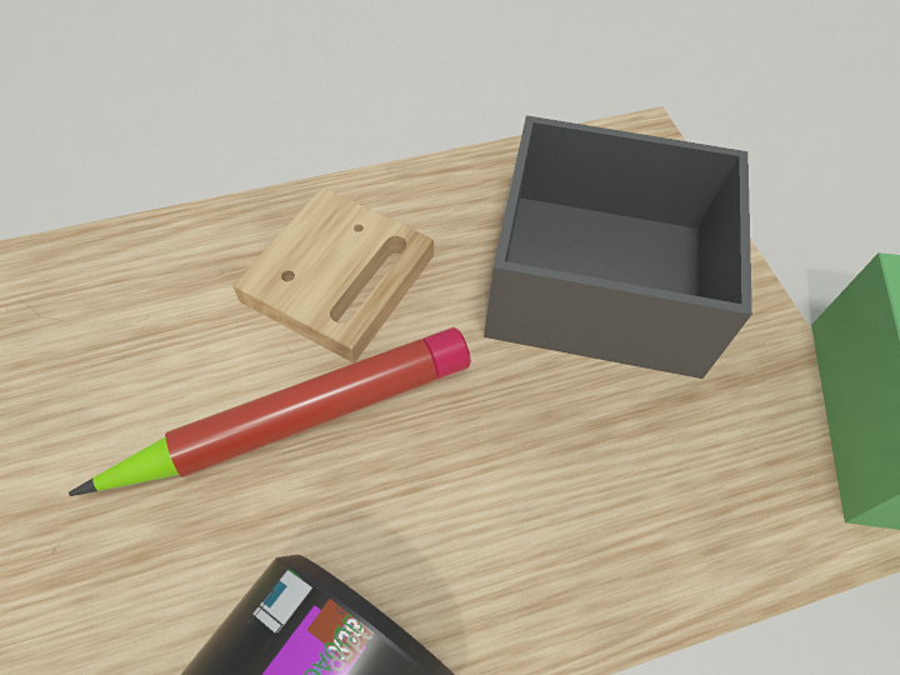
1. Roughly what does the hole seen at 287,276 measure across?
0.6 centimeters.
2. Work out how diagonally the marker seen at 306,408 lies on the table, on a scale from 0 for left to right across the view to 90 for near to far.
24 degrees.
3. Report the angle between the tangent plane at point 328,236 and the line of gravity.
90 degrees.
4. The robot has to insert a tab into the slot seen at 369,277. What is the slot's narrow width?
0.9 centimeters.
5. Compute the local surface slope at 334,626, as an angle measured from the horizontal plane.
5 degrees.
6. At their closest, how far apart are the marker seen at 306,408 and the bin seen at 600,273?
1.2 centimeters.
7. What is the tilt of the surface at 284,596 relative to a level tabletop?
34 degrees.
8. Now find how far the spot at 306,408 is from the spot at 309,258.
6.9 centimeters.
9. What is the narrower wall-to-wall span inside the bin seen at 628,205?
7.0 centimeters.
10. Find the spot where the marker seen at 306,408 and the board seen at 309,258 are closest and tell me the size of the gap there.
0.5 centimeters.
